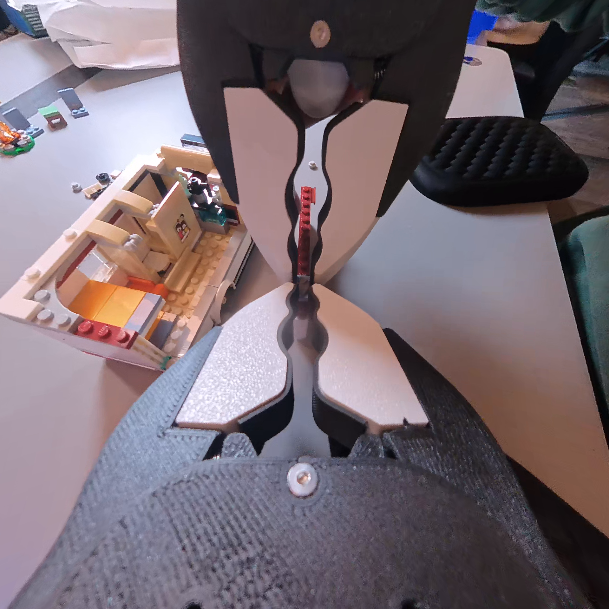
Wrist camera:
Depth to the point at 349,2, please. 72 mm
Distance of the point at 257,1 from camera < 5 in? yes
